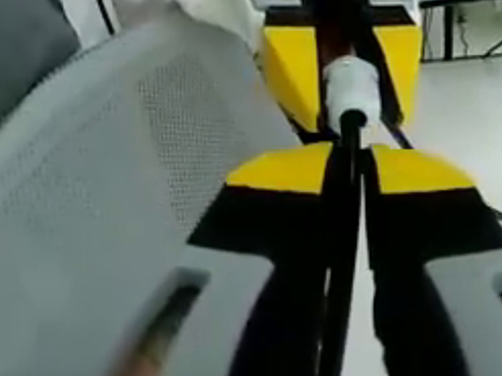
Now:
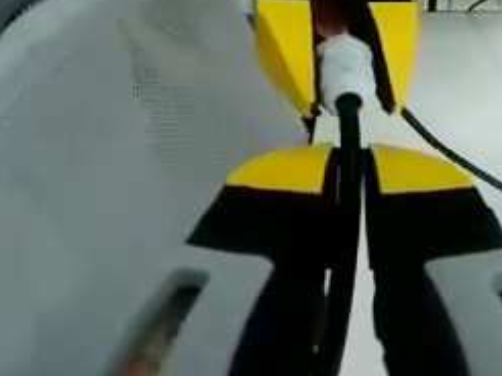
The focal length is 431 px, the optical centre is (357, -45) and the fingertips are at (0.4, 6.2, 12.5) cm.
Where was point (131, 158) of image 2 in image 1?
[151, 212]
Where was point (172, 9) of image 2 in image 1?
[188, 68]
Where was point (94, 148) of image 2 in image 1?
[115, 204]
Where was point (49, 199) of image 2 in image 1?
[72, 252]
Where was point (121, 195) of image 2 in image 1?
[141, 247]
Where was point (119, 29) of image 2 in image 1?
[137, 90]
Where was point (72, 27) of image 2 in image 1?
[92, 90]
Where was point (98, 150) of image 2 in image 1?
[119, 206]
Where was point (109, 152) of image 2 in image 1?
[129, 207]
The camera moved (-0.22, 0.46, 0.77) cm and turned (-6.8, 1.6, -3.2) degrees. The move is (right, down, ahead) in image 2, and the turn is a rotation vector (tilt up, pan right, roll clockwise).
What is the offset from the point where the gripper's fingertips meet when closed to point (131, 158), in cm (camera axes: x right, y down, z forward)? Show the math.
Same point in image 1: (151, 212)
Lens distortion: too large to triangulate
Estimated depth ≈ 22.6 cm
Right of the camera ≈ -14.4 cm
Down from the camera ≈ 13.0 cm
Offset = (right, down, depth) - fingertips = (-14.4, 13.0, 22.6) - (0.4, 6.2, 12.5) = (-14.8, 6.8, 10.1) cm
Would closing now pinch that exact spot? no
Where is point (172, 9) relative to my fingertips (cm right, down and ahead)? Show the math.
Same point in image 1: (188, 68)
Lens distortion: too large to triangulate
Estimated depth ≈ 30.3 cm
Right of the camera ≈ -14.0 cm
Down from the camera ≈ 4.1 cm
Offset = (right, down, depth) - fingertips = (-14.0, 4.1, 30.3) - (0.4, 6.2, 12.5) = (-14.4, -2.1, 17.8) cm
Would closing now pinch that exact spot? no
